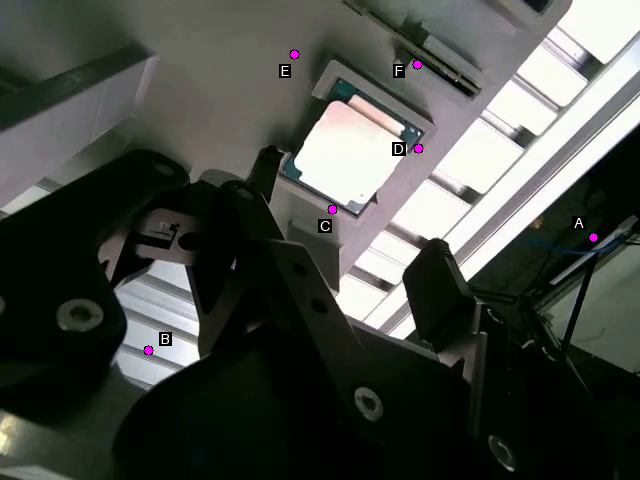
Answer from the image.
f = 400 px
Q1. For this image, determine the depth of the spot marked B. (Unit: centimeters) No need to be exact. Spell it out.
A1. thirty-one centimetres

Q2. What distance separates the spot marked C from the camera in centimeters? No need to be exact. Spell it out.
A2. twenty-one centimetres

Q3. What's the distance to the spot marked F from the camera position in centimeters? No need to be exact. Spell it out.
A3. fifteen centimetres

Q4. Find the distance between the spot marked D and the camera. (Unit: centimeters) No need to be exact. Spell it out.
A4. nineteen centimetres

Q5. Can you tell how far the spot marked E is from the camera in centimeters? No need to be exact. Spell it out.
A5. seventeen centimetres

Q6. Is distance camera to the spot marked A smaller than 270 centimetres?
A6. yes

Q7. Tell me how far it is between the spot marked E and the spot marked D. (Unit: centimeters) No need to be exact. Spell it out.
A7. seven centimetres

